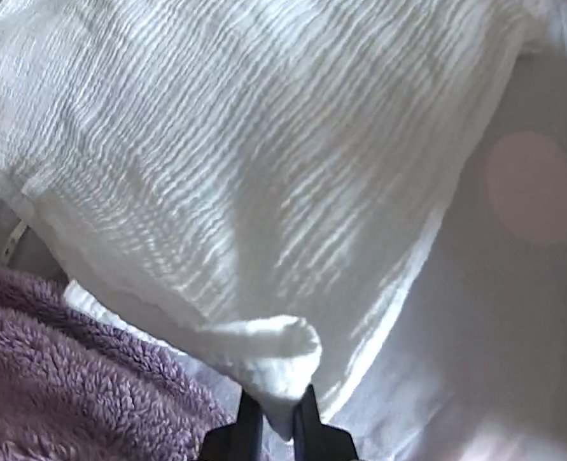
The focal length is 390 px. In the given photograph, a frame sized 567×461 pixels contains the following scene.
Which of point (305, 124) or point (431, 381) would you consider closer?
point (431, 381)

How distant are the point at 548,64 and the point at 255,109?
21.5cm

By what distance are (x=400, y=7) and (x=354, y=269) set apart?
17.4cm

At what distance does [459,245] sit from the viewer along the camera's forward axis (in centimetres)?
20.1

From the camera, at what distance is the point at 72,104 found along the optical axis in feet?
0.807

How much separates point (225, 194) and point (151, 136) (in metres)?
0.064

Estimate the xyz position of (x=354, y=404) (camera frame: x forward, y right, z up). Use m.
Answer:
(0.191, 0.039, -0.092)

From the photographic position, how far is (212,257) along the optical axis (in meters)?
0.215

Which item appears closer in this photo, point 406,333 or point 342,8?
point 406,333

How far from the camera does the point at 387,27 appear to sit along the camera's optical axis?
0.714 feet

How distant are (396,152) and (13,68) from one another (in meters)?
0.325

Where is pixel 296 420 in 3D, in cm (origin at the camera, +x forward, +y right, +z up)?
(9.3, 0.4, -4.9)

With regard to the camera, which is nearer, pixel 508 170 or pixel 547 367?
pixel 547 367

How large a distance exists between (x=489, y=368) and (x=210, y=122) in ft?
0.705

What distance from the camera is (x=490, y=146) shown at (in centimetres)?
21.1

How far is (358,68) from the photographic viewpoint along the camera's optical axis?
0.217 metres

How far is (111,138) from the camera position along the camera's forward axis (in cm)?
23.7

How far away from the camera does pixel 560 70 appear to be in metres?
0.217

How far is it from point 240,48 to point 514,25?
0.202 m

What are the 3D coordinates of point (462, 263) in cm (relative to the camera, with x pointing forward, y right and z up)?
(19.9, 9.9, -1.6)

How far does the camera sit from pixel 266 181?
21.9 centimetres
